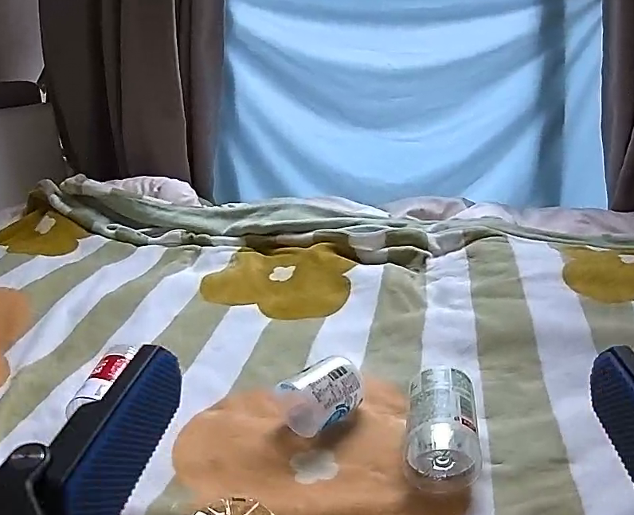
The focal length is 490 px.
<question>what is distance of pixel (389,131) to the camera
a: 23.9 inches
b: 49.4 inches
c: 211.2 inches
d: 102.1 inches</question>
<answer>b</answer>
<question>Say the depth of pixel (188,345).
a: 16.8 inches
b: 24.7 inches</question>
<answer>b</answer>
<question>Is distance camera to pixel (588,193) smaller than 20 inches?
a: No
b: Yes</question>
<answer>a</answer>
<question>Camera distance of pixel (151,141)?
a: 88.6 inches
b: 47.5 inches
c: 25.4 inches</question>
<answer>b</answer>
